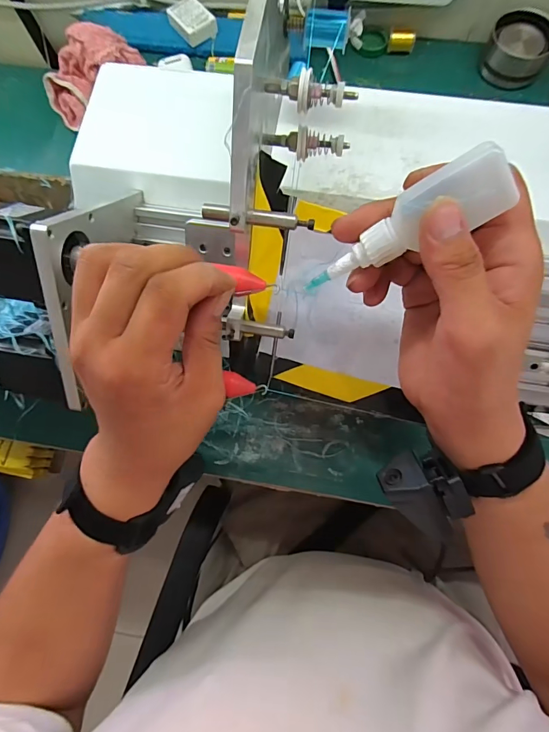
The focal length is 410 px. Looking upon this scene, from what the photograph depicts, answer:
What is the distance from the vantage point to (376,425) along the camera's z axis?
0.421 meters

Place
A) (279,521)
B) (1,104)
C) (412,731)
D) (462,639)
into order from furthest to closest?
(1,104) > (279,521) > (462,639) > (412,731)

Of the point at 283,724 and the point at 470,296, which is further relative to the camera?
the point at 283,724

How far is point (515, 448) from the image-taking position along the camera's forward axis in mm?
242

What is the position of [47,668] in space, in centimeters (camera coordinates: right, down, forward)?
(-16.6, 22.1, 30.0)

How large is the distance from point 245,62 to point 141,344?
0.518ft

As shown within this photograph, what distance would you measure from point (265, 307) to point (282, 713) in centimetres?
26.7

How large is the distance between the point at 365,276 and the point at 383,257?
18mm

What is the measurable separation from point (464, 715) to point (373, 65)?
2.169ft

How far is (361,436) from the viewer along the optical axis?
0.420 metres

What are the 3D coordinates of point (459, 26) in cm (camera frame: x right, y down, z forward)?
(23.6, -43.2, 52.1)

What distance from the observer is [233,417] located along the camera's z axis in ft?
1.417

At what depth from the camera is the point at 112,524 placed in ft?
0.906

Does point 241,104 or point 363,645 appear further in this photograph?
point 363,645

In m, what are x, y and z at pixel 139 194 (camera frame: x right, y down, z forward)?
(-0.117, -0.148, 0.354)

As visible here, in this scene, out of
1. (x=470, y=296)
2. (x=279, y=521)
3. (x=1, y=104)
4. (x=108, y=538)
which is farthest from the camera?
(x=1, y=104)

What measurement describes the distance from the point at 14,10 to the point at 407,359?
77.2cm

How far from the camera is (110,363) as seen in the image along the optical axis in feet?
0.690

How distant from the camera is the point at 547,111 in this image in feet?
1.099

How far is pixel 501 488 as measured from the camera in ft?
0.828

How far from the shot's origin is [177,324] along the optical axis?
0.699 feet

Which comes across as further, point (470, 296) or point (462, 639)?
point (462, 639)

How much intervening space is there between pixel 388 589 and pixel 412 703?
5.72 inches
